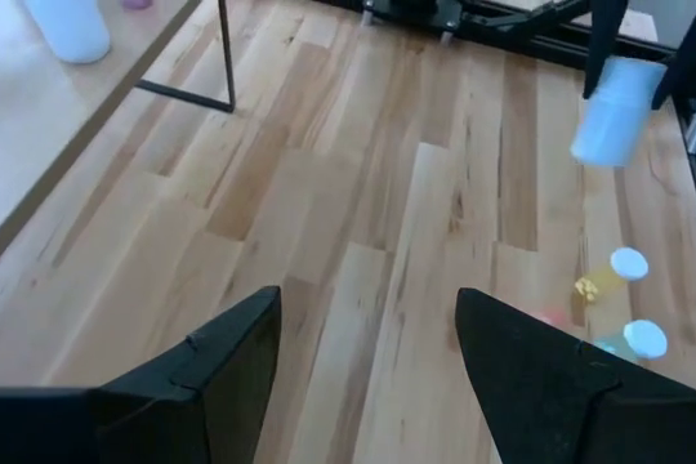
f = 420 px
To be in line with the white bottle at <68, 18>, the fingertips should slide 16.3 cm to the left.
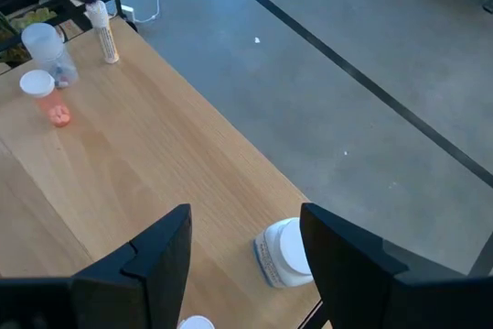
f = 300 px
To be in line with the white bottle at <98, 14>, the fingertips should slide 13.5 cm to the left.
